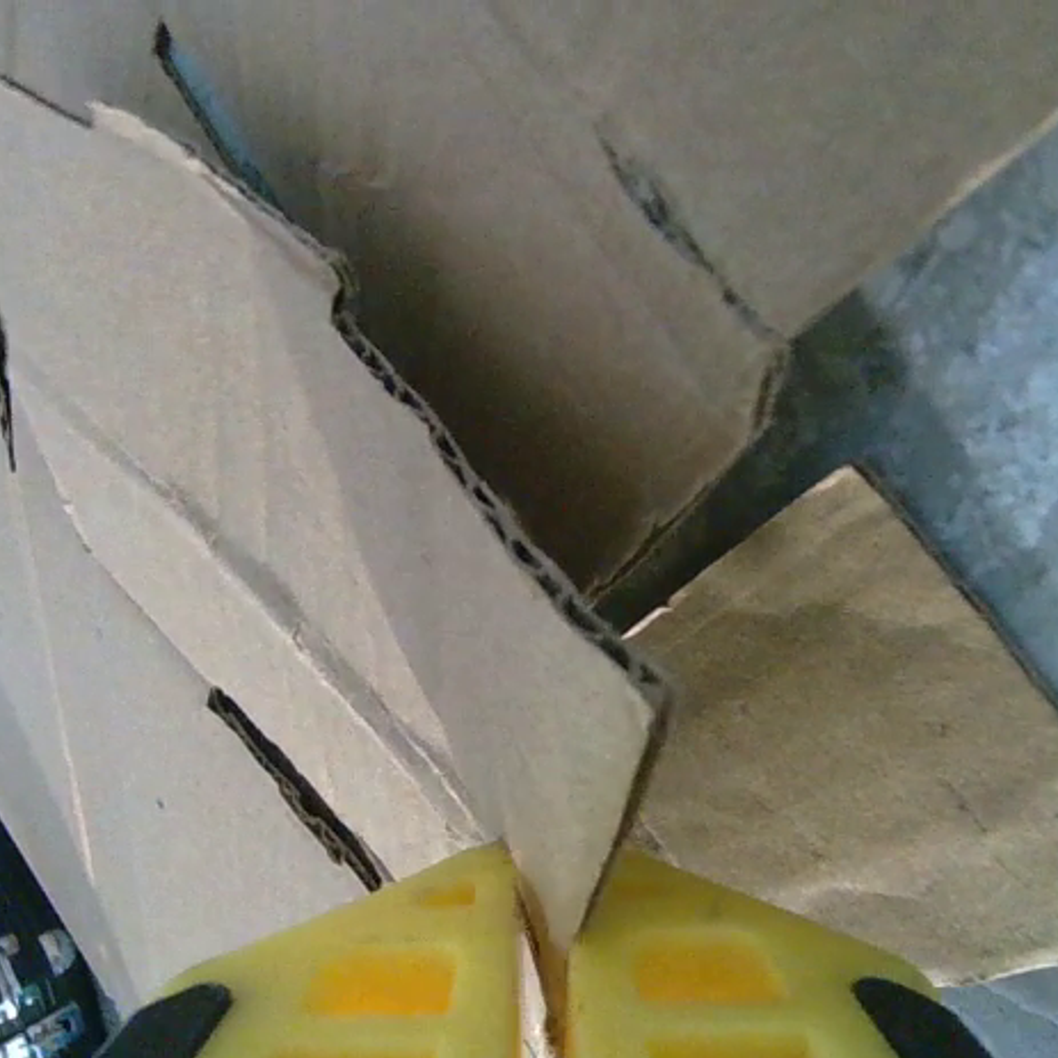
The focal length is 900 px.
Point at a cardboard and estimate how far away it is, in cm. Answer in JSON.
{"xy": [867, 771], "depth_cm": 8.1}
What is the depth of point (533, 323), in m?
0.10
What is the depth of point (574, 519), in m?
0.10
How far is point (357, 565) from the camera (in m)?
0.11
